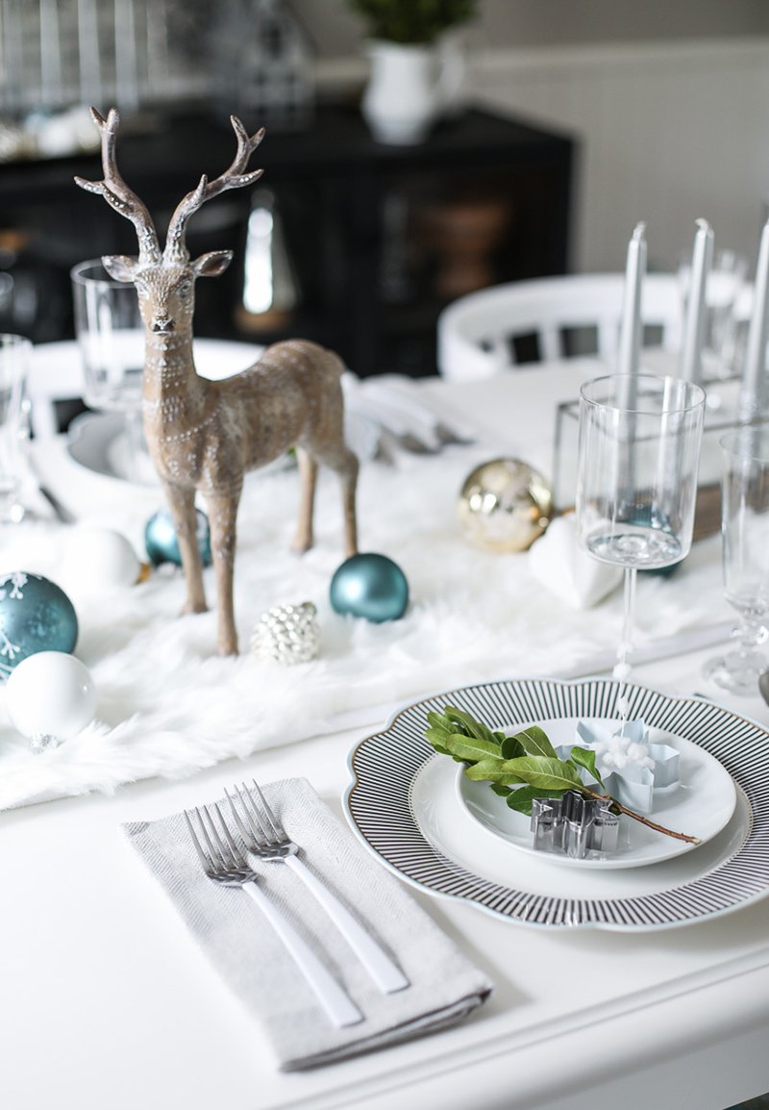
**Where along the depth axis is the silver fork at (244, 877), counting from the camera? Use a full sentence.**
Along the camera's viewing axis, the silver fork at (244, 877) is 104.9 centimeters out.

**Where along the depth axis is the gray linen napkin at (271, 961), counting from the camera? Use a full sentence.**
Along the camera's viewing axis, the gray linen napkin at (271, 961) is 98.7 centimeters out.

**Where along the depth axis is the white dinner plate at (634, 840), counting from the camera? Use a full sentence.**
Along the camera's viewing axis, the white dinner plate at (634, 840) is 106.6 centimeters out.

**Where along the depth axis is the stemmed wine glass at (636, 480), counting from the camera? Use a full sentence.**
Along the camera's viewing axis, the stemmed wine glass at (636, 480) is 121.5 centimeters out.

**Where along the depth axis is the green leaf sprig at (523, 765), counting from the camera? Use a full sentence.**
Along the camera's viewing axis, the green leaf sprig at (523, 765) is 107.2 centimeters out.

**Where along the depth axis is the deer figurine at (227, 406), counting from the camera? Use a full sentence.**
Along the camera's viewing axis, the deer figurine at (227, 406) is 127.7 centimeters out.

**What's the range from the camera to the surface at (153, 686)? Use a full sentence.**
The range from the camera to the surface at (153, 686) is 125.7 centimeters.

